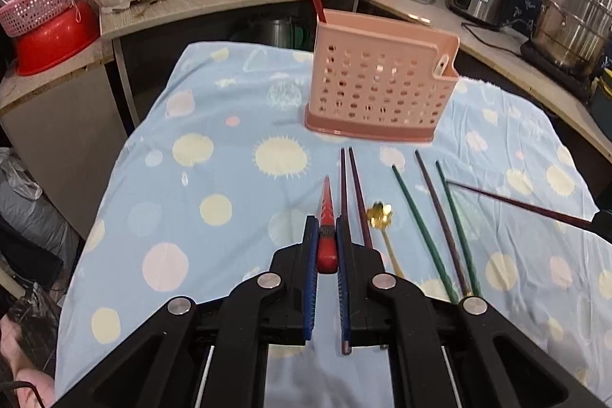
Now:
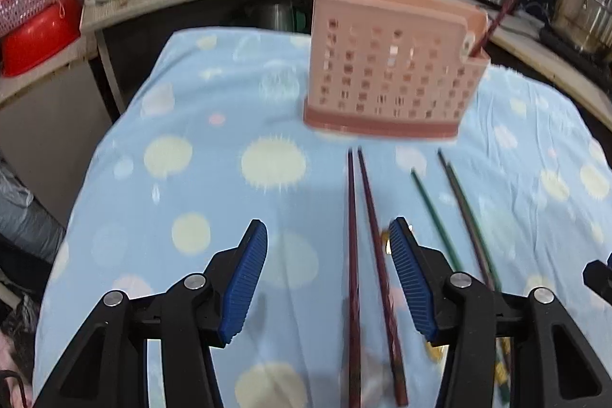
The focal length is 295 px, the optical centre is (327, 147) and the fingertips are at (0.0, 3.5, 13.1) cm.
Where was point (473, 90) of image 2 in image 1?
[445, 102]
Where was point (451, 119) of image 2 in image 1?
[426, 125]
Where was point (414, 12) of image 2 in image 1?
[396, 39]
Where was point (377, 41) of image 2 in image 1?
[366, 62]
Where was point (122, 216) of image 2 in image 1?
[155, 196]
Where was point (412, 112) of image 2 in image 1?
[394, 119]
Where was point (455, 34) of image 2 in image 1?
[429, 57]
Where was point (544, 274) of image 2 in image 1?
[506, 253]
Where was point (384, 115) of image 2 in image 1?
[371, 121]
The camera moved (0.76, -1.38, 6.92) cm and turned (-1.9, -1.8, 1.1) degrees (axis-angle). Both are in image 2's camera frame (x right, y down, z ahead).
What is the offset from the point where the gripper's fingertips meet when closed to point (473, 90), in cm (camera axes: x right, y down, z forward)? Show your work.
Same point in image 1: (445, 102)
Lens distortion: too large to triangulate
Estimated depth ≈ 28.8 cm
Right of the camera ≈ 15.9 cm
Down from the camera ≈ -6.2 cm
From the fingertips = (right, down, depth) − fingertips = (15.9, -6.2, 28.8) − (0.0, 3.5, 13.1) = (15.9, -9.7, 15.7) cm
Between the fingers? no
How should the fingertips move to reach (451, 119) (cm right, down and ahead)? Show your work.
Same point in image 1: (426, 125)
Lens distortion: too large to triangulate
Estimated depth ≈ 31.3 cm
Right of the camera ≈ 14.1 cm
Down from the camera ≈ -3.2 cm
From the fingertips = (right, down, depth) − fingertips = (14.1, -3.2, 31.3) − (0.0, 3.5, 13.1) = (14.1, -6.7, 18.2) cm
Between the fingers? no
